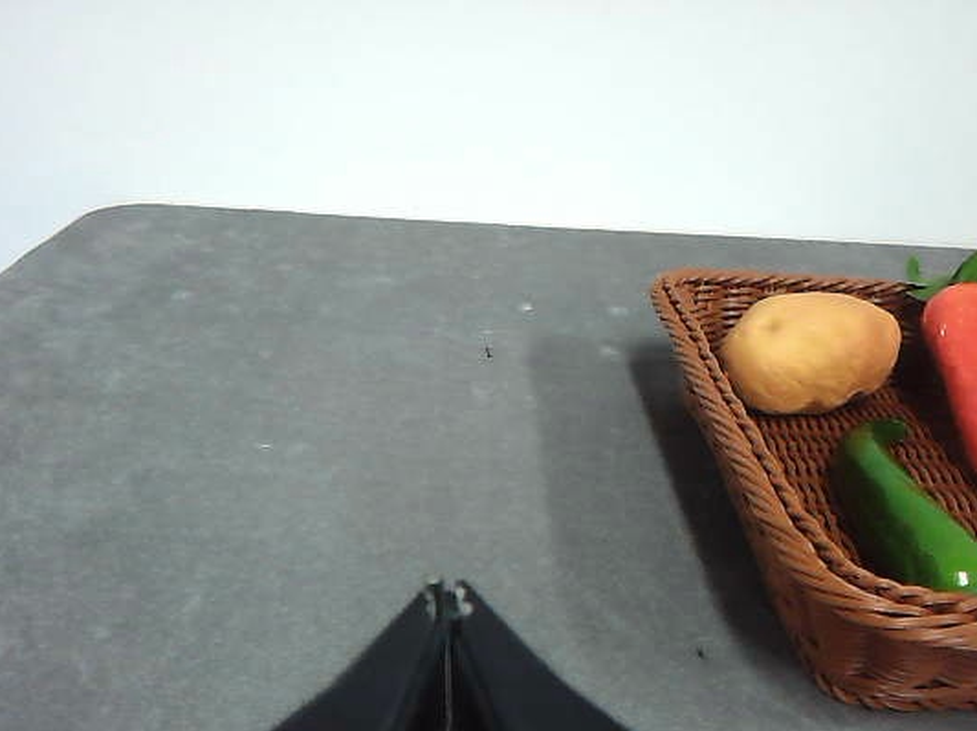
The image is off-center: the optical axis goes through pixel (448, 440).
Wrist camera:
from the fingertips to the tan potato, what's the x, y, z offset in cm? axes are x right, y down, z forward. Answer: 17.5, -7.2, 27.3
the fingertips are the origin. camera axes are x right, y down, z forward. where is the dark-green pepper, in cm? Answer: 17.2, 0.2, 18.1
